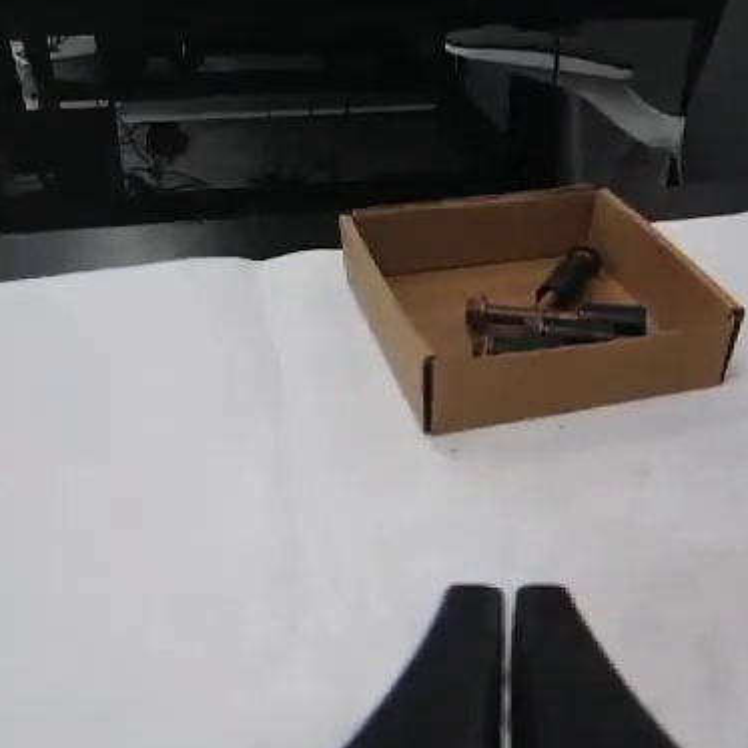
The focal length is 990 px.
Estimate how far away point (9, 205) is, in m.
1.494
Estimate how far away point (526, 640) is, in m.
0.100
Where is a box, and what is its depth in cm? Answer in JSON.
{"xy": [426, 257], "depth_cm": 54.4}
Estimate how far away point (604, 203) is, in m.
0.552
